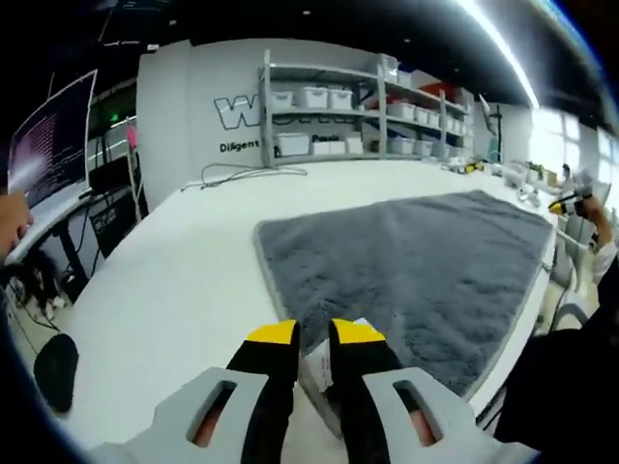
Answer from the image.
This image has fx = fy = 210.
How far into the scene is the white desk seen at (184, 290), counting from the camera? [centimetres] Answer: 18.6
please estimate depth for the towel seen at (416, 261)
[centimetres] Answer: 21.4
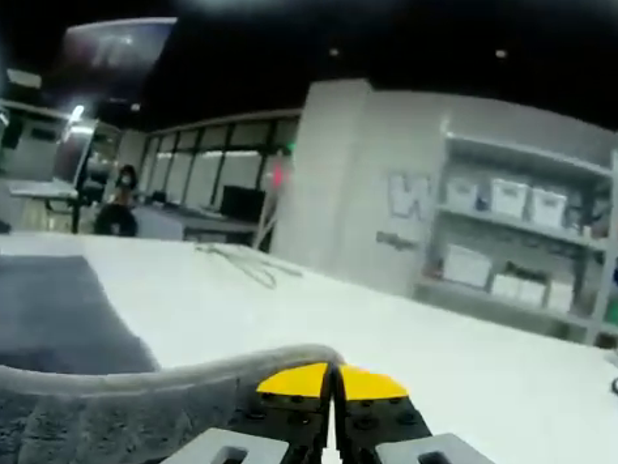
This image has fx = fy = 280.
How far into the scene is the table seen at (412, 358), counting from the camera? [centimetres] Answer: 41.6
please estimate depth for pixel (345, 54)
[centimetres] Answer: 245.8
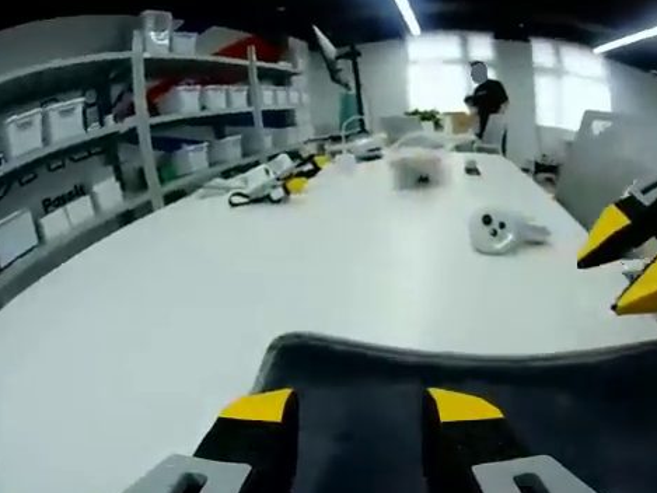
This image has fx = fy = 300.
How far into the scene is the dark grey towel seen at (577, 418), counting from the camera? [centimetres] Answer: 11.3
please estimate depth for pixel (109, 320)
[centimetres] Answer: 31.1
